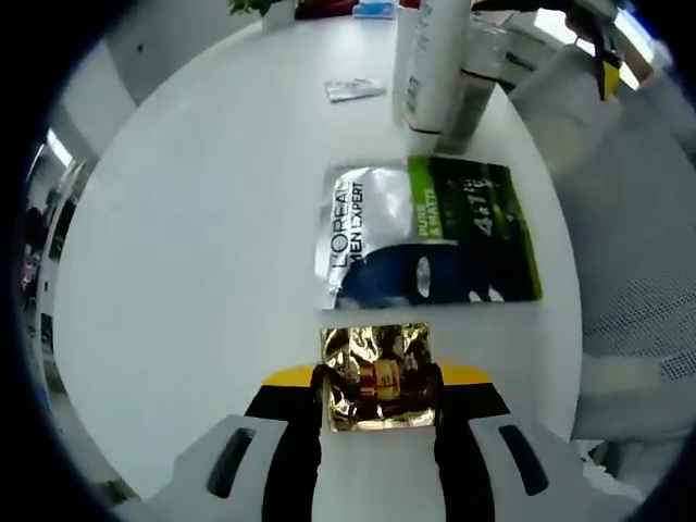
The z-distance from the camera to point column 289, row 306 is 0.133 m.
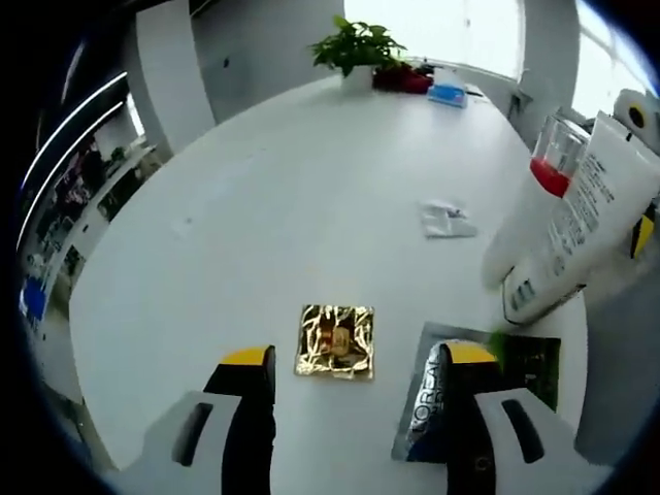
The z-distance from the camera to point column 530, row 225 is 0.107 m.
